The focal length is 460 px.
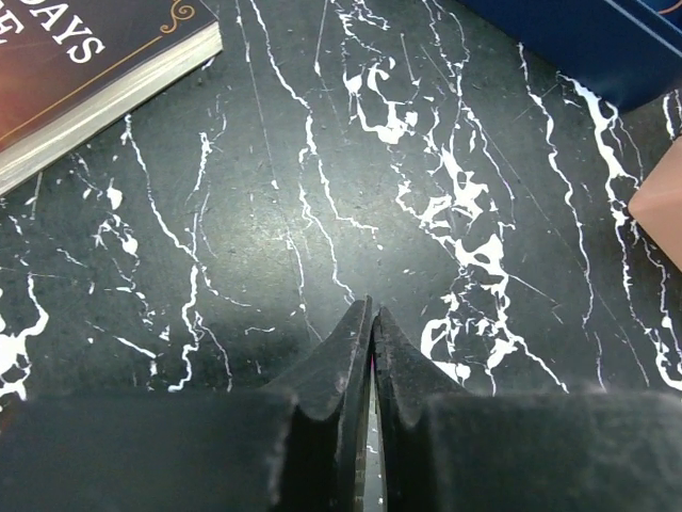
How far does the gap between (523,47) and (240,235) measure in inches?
7.47

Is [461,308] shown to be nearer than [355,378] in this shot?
No

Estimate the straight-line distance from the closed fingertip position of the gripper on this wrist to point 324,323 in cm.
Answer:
7.6

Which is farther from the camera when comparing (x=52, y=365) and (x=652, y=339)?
(x=652, y=339)

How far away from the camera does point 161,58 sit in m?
0.198

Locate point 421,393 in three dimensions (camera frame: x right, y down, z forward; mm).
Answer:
(14, 24, 79)

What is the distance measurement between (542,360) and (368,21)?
0.202 meters

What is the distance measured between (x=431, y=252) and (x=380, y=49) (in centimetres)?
10.8

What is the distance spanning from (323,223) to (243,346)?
0.224 ft

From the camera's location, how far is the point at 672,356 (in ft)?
0.843

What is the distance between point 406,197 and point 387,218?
15 millimetres

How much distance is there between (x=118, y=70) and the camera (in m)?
0.194

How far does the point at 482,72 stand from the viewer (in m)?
0.249

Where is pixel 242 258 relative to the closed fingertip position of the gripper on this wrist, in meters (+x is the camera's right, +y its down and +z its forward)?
(-0.055, -0.018, 0.068)

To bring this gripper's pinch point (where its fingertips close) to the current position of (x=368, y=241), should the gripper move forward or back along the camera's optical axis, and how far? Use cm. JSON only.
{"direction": "forward", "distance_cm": 8.0}

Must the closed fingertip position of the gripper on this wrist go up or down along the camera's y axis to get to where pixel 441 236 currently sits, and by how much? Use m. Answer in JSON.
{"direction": "up", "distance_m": 0.029}

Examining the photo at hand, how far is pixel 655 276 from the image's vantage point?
0.850ft

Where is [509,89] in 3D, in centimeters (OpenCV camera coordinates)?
(9.5, -9.3, 25.1)

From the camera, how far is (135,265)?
209 millimetres

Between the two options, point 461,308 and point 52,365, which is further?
point 461,308

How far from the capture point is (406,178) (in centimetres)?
23.5

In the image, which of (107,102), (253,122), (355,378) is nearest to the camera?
(355,378)

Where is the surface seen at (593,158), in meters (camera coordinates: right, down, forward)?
(0.147, -0.057, 0.258)

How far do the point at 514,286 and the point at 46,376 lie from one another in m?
0.222

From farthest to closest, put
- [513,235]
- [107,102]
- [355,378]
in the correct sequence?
[513,235], [107,102], [355,378]

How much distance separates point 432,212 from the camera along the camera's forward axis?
0.775ft

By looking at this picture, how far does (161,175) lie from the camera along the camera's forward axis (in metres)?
0.214
